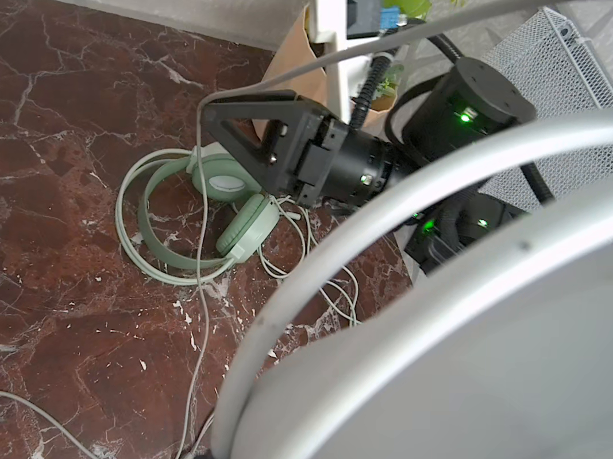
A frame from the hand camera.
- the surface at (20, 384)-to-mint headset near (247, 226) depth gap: 0.167 m
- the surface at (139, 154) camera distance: 0.541 m
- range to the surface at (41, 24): 0.511 m
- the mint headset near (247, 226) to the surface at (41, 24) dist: 0.408 m
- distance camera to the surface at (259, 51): 0.817 m
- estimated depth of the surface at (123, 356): 0.422 m
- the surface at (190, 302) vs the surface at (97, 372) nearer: the surface at (97, 372)
